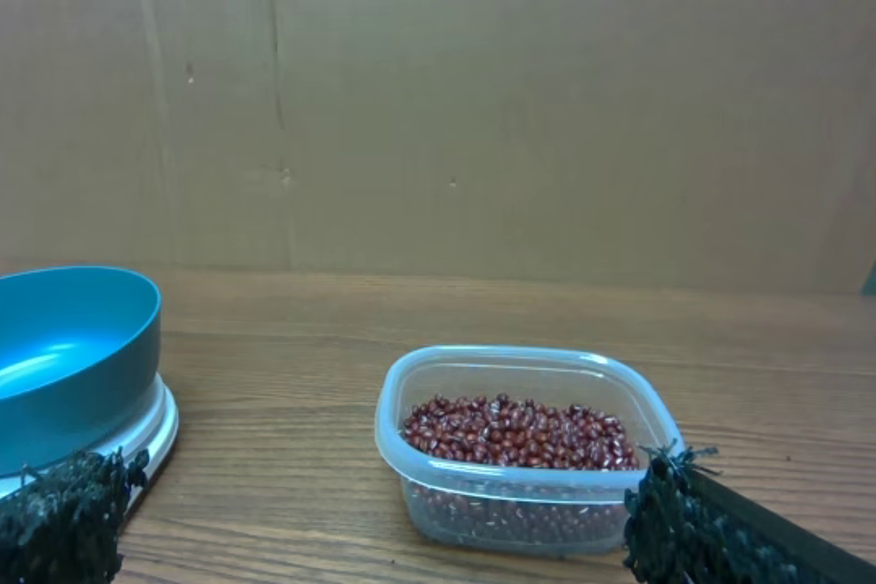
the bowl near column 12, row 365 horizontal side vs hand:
left
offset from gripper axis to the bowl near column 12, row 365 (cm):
27 left, 13 down
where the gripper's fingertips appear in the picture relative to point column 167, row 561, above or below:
above
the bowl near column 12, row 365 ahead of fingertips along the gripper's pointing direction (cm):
24
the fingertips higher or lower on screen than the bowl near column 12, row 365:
lower
